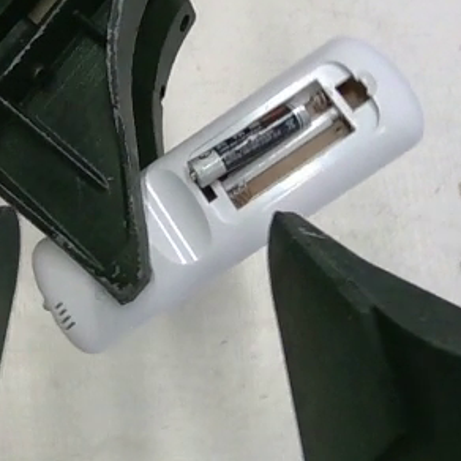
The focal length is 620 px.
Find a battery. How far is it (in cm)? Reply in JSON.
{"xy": [289, 119], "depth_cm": 20.2}
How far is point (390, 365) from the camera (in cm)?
7.7
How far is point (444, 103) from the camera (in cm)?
44.5
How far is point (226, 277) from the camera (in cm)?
40.2
